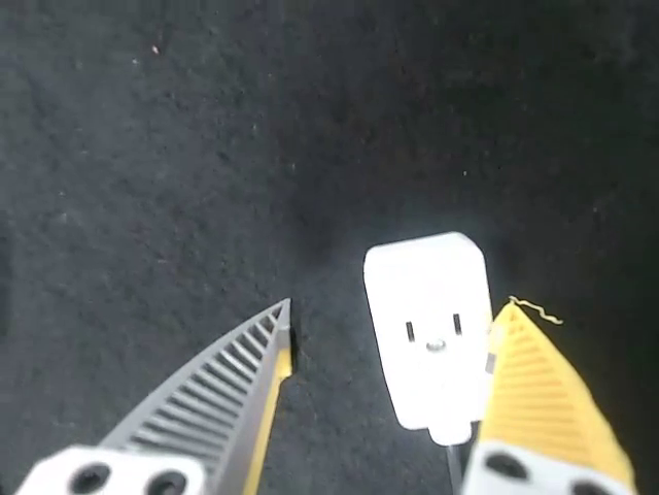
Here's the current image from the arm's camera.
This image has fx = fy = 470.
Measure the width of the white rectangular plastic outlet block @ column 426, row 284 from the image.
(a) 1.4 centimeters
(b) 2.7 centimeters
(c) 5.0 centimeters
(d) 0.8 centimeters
b
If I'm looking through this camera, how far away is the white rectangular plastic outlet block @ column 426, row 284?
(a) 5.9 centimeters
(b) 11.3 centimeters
b
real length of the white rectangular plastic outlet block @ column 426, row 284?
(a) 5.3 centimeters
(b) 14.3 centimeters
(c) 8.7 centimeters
a
